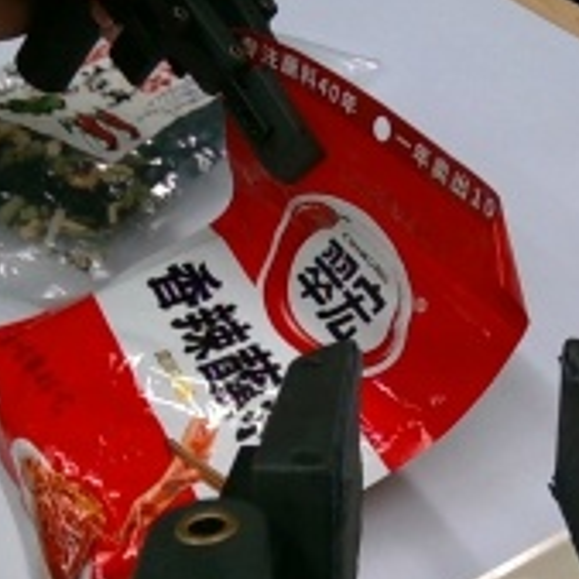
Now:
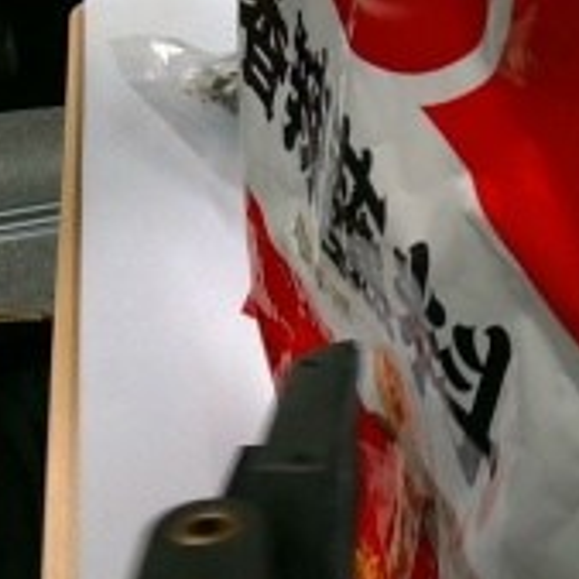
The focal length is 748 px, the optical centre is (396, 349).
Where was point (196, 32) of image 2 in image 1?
out of view
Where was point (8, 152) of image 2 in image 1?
out of view
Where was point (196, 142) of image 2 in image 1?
out of view
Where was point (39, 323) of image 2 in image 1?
out of view
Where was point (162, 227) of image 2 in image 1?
out of view
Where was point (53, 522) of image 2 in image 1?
out of view
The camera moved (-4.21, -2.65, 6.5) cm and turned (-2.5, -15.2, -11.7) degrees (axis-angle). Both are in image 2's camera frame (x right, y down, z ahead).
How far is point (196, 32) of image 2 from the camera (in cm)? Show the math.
Match in image 1: out of view, so can't triangulate
Estimated depth ~ 41.5 cm
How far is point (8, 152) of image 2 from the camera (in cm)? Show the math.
Match in image 1: out of view, so can't triangulate
Estimated depth ~ 145.6 cm
